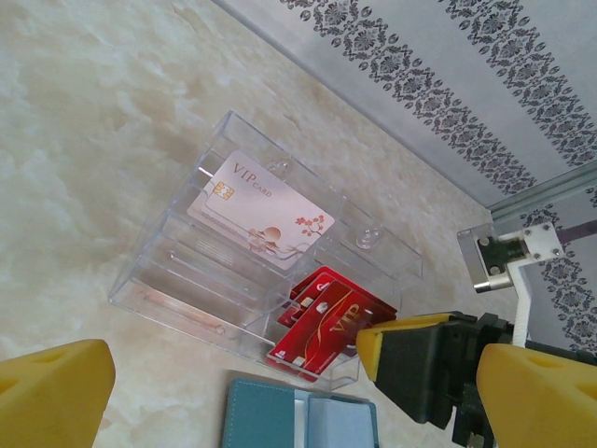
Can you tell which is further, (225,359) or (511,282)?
(225,359)

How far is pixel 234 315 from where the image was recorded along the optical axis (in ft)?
0.928

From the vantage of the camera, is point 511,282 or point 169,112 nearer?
point 511,282

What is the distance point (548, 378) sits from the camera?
71mm

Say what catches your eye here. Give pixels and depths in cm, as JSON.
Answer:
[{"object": "holder", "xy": [280, 415], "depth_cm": 26.4}, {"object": "white VIP card", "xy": [256, 210], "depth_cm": 24.2}, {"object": "tray", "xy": [168, 280], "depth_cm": 25.9}]

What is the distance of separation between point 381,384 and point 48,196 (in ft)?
0.798

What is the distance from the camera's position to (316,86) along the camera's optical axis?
1.709 ft

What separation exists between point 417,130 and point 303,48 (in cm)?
27.1

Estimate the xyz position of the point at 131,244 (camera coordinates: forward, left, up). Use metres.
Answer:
(0.251, 0.111, -0.012)

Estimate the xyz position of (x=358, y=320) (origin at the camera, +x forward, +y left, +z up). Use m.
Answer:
(0.279, -0.051, -0.071)

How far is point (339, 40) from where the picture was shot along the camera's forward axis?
1.708ft

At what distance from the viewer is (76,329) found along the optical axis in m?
0.209

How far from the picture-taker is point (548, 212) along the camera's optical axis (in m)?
0.811

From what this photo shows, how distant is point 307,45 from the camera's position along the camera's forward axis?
1.714ft

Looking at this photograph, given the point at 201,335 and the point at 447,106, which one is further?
the point at 447,106

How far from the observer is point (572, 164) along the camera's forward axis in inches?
29.97

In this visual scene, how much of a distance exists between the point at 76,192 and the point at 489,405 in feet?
0.828

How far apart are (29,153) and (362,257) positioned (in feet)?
1.071
